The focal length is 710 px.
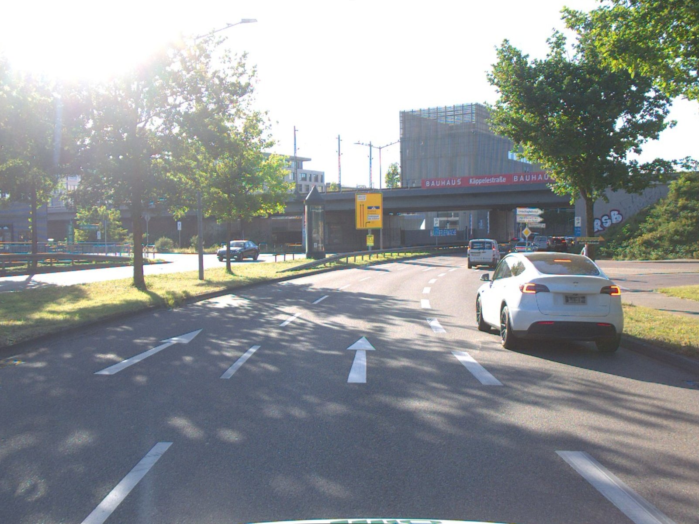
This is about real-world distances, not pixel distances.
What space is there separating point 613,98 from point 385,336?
32.1 ft

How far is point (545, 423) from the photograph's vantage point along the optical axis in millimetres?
6734

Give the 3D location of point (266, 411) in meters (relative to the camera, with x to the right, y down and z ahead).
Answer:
(-0.83, 1.42, 7.03)

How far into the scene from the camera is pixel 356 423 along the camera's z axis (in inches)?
264

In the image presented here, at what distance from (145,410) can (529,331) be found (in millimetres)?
6334

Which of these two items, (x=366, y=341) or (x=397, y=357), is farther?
(x=366, y=341)

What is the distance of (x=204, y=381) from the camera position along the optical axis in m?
8.56

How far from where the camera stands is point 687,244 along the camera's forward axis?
175ft

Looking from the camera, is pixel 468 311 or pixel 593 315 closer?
pixel 593 315

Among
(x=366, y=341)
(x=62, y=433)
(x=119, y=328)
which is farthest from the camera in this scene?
(x=119, y=328)

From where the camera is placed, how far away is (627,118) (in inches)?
778

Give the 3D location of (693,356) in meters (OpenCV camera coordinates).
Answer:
(5.10, 1.34, 10.47)

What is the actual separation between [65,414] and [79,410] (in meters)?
0.22

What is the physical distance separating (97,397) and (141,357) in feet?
8.87

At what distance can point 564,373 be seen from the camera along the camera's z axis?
9.51 metres

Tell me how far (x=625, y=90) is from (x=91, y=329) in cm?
1406

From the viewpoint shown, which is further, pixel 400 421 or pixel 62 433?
pixel 400 421

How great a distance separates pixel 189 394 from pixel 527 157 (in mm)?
16671

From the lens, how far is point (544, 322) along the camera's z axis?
1087 cm

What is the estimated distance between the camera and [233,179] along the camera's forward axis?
3166cm

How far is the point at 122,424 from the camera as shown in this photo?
6.43m

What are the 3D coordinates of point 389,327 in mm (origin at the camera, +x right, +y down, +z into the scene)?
(877, 1347, 15295)

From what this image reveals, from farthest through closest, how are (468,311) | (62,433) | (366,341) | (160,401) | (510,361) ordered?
(468,311) > (366,341) > (510,361) > (160,401) > (62,433)
